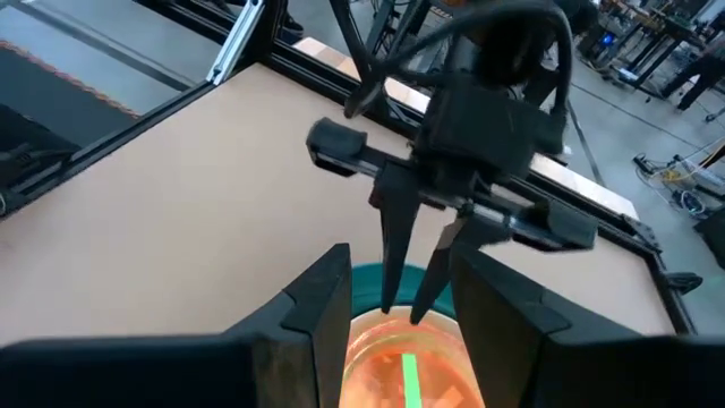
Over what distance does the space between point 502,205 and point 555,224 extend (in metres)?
0.03

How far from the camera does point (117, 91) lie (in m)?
1.37

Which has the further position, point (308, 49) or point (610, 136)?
point (610, 136)

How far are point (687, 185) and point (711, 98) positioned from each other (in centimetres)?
206.2

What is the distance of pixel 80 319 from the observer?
0.27m

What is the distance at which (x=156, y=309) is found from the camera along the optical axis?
0.946 feet

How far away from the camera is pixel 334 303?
3.01 inches

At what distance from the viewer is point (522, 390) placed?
0.07m

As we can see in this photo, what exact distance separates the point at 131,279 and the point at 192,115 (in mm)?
244

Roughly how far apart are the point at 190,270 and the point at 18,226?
0.14 meters

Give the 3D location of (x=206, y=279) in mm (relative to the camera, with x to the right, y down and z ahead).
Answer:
(-136, 68, 322)

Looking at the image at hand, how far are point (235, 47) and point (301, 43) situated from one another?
7.86 inches

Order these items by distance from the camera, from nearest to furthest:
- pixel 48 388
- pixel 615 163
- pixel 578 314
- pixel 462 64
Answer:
pixel 48 388 → pixel 578 314 → pixel 462 64 → pixel 615 163

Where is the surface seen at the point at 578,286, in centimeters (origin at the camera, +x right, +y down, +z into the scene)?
(30.5, 11.8, 51.0)

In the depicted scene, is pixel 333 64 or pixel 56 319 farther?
pixel 333 64

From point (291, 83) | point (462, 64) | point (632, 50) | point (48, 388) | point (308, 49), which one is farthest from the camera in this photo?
point (632, 50)

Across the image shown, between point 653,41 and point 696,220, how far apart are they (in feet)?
8.55

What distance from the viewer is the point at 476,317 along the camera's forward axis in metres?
0.08

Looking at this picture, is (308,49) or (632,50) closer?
(308,49)

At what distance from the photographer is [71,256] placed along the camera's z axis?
0.958 ft

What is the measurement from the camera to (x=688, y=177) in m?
3.37

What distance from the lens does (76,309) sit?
0.27 m

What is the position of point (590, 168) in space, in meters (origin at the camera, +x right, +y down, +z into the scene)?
(1.965, -0.291, 3.112)
